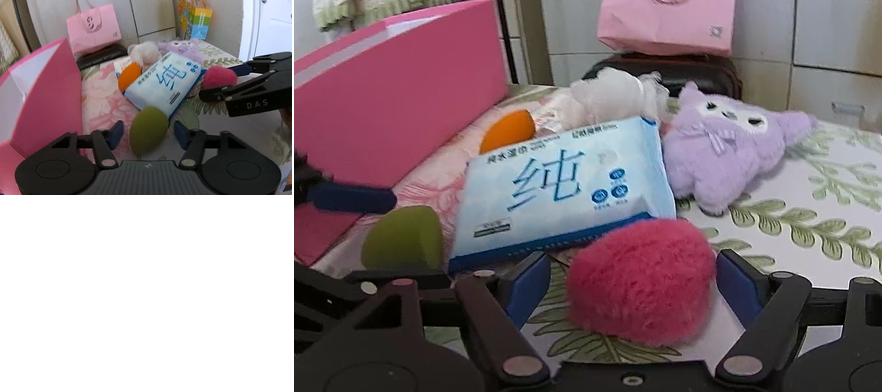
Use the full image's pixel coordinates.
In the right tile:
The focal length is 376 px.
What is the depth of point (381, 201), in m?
0.187
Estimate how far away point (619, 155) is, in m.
0.198
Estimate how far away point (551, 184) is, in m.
0.193
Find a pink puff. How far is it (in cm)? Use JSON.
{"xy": [641, 280], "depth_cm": 13.2}
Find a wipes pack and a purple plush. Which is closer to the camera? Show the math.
Wipes pack: pixel (566, 185), depth ~ 19.1 cm
Purple plush: pixel (726, 144), depth ~ 21.4 cm
Comparison: 19.1 < 21.4
Answer: wipes pack
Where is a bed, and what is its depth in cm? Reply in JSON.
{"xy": [851, 220], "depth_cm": 19.9}
